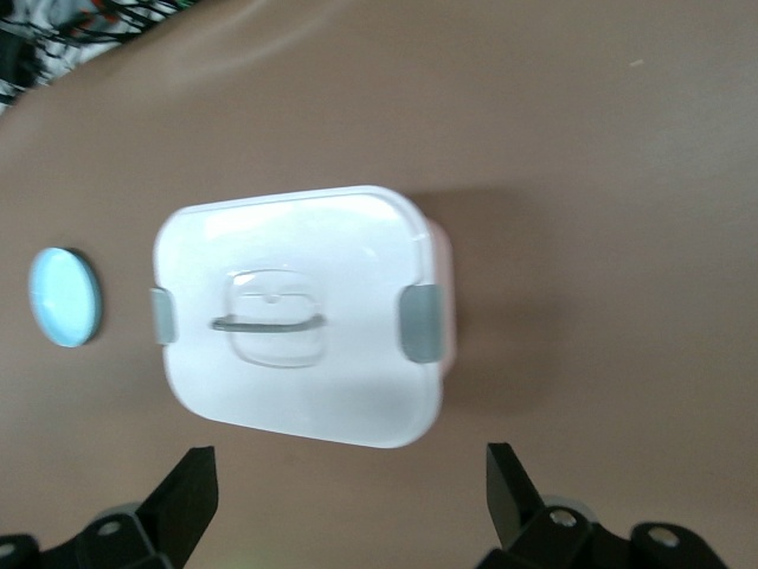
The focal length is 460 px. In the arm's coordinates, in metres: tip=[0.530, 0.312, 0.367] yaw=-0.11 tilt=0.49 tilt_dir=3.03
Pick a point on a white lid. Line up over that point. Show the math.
White lid: at (299, 305)
Spot straight below the gripper: (532, 303)
Offset right in the image ≈ -0.190 m
Offset up in the image ≈ 0.009 m
Image right, in the arm's axes = (cos(yaw), sin(yaw)) = (cos(-0.11), sin(-0.11)) = (0.994, -0.110)
Image up, in the arm's axes = (-sin(yaw), cos(yaw)) = (0.110, 0.994)
Move = offset right × image right + offset up × image up = -0.190 × (0.994, -0.110) + 0.009 × (0.110, 0.994) = (-0.188, 0.030) m
Target = tip + move = (0.530, 0.312) + (-0.188, 0.030) = (0.342, 0.342) m
Distance to move = √((-0.188)² + 0.030²) = 0.190 m
Already lined up (within 0.02 m)? 0.190 ≥ 0.02, so no
